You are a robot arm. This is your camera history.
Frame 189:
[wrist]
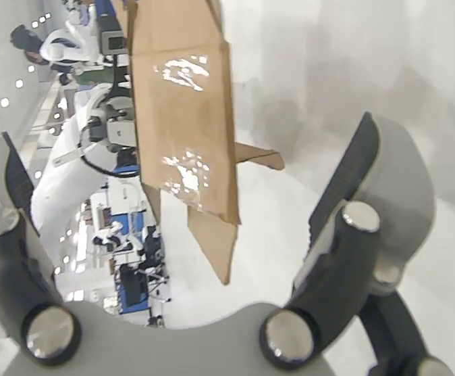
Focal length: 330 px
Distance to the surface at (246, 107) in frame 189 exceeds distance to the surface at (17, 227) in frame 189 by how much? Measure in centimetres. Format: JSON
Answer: {"value_cm": 25.7}
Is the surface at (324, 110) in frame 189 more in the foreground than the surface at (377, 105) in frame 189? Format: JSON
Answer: {"value": false}
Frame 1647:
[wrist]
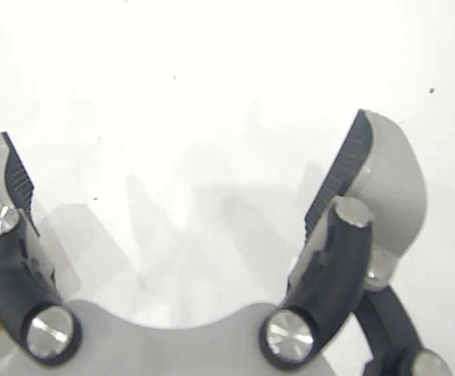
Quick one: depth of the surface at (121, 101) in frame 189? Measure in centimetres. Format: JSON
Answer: {"value_cm": 32.1}
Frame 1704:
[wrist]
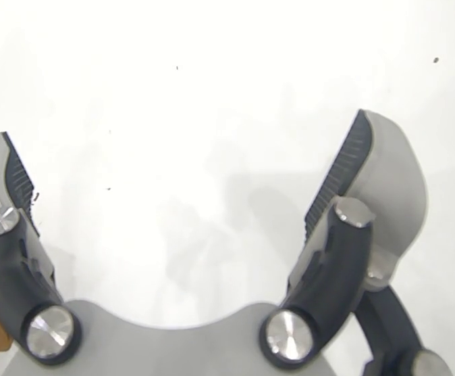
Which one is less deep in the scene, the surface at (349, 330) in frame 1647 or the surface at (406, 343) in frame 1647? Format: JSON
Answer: {"value": "surface at (406, 343) in frame 1647"}
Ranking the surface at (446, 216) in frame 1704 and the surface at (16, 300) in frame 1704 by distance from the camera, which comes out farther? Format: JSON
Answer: {"value": "surface at (446, 216) in frame 1704"}
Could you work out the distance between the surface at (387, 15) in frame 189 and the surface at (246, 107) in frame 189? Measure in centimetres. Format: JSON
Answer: {"value_cm": 17.9}
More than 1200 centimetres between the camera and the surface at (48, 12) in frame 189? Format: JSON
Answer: {"value": false}
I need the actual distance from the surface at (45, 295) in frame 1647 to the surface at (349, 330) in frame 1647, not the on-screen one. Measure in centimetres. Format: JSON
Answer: {"value_cm": 17.3}
